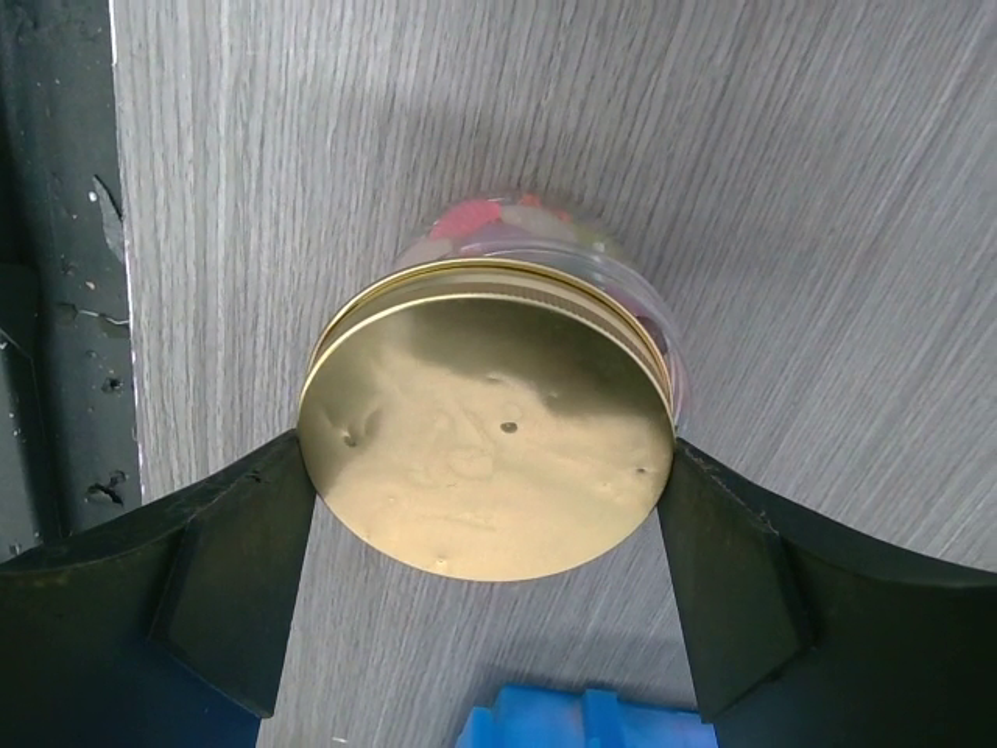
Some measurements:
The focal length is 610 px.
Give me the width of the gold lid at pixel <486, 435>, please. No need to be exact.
0.08 m
